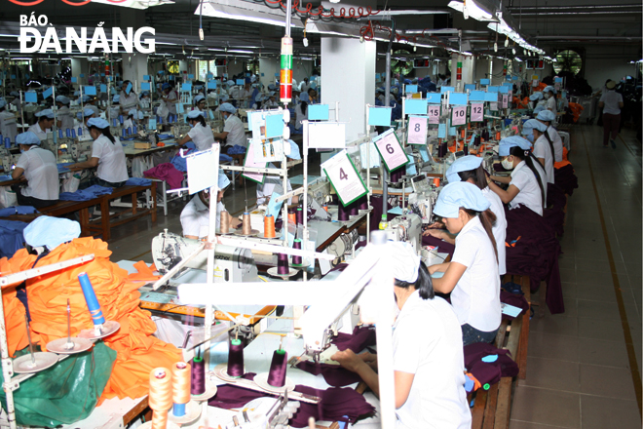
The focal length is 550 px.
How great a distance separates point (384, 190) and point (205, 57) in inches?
571

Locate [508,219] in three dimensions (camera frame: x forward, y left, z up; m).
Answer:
(5.75, -1.96, -0.06)

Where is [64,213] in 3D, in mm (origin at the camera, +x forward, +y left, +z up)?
(6762, 3171, 18)

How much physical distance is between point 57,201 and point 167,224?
64.9 inches

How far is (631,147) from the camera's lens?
16.2m

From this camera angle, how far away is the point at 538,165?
6.53m

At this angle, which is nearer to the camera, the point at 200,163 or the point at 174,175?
the point at 200,163

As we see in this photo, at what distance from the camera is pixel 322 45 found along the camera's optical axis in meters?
8.16

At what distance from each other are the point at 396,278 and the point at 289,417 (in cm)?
69

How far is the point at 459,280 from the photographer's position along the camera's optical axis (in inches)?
132

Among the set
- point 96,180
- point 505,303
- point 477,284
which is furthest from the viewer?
point 96,180

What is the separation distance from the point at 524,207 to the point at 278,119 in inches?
137

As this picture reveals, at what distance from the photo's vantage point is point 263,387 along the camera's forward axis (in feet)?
7.71

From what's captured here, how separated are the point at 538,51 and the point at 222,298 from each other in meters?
14.1

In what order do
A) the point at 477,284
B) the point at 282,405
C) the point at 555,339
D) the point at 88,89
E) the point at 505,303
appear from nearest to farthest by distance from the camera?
the point at 282,405 → the point at 477,284 → the point at 505,303 → the point at 555,339 → the point at 88,89

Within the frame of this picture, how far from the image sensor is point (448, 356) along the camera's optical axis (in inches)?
86.0

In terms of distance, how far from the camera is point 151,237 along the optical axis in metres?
7.50

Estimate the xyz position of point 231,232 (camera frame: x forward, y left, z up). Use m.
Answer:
(4.52, 0.74, -0.15)

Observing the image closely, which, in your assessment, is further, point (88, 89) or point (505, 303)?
point (88, 89)

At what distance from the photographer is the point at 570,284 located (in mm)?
6176

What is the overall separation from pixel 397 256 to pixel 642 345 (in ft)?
12.4

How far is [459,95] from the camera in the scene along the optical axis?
723 cm

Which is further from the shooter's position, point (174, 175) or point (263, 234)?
point (174, 175)
